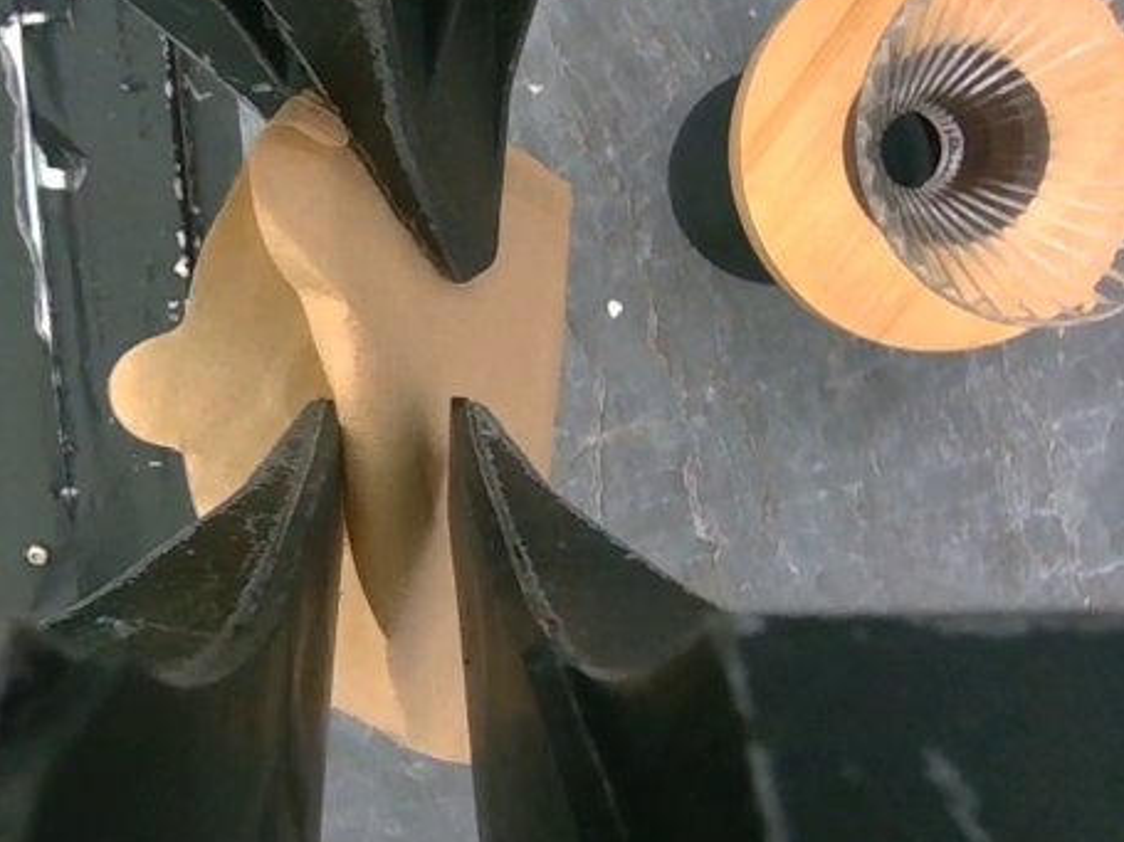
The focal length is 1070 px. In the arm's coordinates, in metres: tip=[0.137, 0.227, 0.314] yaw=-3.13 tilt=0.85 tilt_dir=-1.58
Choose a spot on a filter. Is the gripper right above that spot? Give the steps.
Filter: at (233, 359)
Where the gripper would land: (393, 426)
Gap right in the picture ≈ -0.019 m
Gap up in the picture ≈ 0.011 m
Picture right, in the arm's axes = (cos(yaw), sin(yaw)) = (cos(-3.13), sin(-3.13)) = (-1.000, -0.012)
Picture up, in the arm's axes = (-sin(yaw), cos(yaw)) = (0.012, -1.000)
Move = gap right × picture right + gap up × picture up = -0.019 × (-1.000, -0.012) + 0.011 × (0.012, -1.000) = (0.019, -0.011) m
Target = tip + move = (0.137, 0.227) + (0.019, -0.011) = (0.156, 0.216) m
Length of the move = √(0.019² + (-0.011)²) = 0.022 m
Lined up (within 0.02 m)? 0.022 ≥ 0.02, so no
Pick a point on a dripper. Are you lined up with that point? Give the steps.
Dripper: at (811, 179)
Where the gripper would land: (393, 426)
Gap right in the picture ≈ 0.122 m
Gap up in the picture ≈ 0.046 m
Picture right, in the arm's axes = (cos(yaw), sin(yaw)) = (cos(-3.13), sin(-3.13)) = (-1.000, -0.012)
Picture up, in the arm's axes = (-sin(yaw), cos(yaw)) = (0.012, -1.000)
Move = gap right × picture right + gap up × picture up = 0.122 × (-1.000, -0.012) + 0.046 × (0.012, -1.000) = (-0.121, -0.047) m
Target = tip + move = (0.137, 0.227) + (-0.121, -0.047) = (0.016, 0.180) m
Length of the move = √((-0.121)² + (-0.047)²) = 0.130 m
Lined up (within 0.02 m)? 0.130 ≥ 0.02, so no
